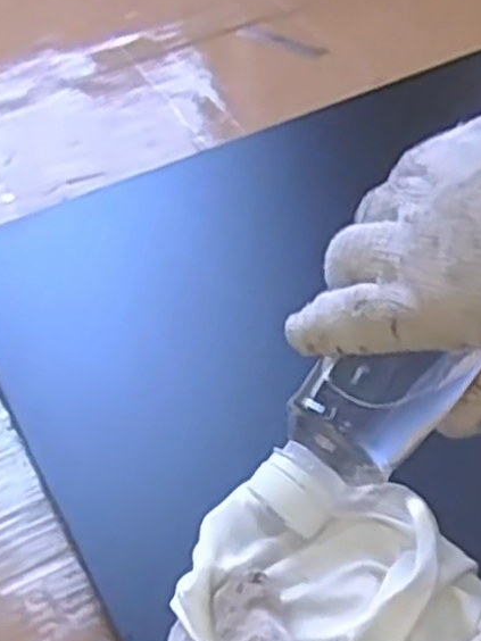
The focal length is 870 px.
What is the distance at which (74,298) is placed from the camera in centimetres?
63.9

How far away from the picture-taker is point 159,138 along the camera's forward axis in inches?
33.83

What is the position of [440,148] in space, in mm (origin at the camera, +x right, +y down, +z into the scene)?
(71, -60, 317)

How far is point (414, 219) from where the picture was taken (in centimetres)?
30.4

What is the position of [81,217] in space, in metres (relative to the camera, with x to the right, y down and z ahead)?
(-0.124, -0.078, 0.691)

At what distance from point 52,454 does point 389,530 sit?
0.983ft

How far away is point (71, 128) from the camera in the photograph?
86.3 centimetres

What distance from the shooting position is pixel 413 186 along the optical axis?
1.030 feet

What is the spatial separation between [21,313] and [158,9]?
60.9 cm

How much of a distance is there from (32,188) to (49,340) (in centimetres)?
23.6

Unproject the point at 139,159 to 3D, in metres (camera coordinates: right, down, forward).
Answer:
(-0.095, -0.147, 0.833)

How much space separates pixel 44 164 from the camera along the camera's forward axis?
825 millimetres

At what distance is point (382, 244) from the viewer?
307 millimetres

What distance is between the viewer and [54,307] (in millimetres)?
634

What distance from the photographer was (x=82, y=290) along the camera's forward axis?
64.6 centimetres
